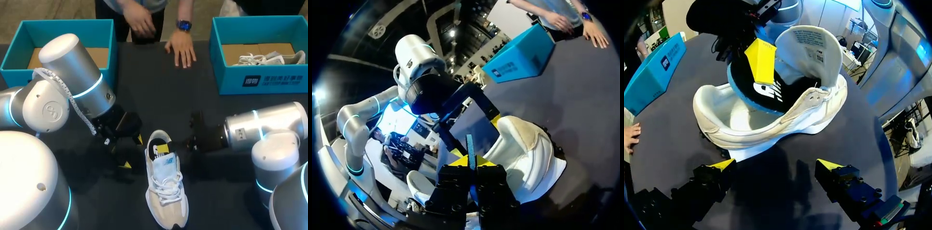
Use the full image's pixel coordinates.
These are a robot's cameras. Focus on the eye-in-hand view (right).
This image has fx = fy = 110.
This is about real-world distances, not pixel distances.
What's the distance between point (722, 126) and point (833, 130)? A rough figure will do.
203 millimetres
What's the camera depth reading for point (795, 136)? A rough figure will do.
196 millimetres
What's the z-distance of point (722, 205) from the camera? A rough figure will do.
120 millimetres
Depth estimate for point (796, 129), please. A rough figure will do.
135 millimetres
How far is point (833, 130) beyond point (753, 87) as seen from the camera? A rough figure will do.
107 millimetres
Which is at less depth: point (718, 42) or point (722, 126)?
Point (722, 126)
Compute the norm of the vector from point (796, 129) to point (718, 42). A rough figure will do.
167 millimetres
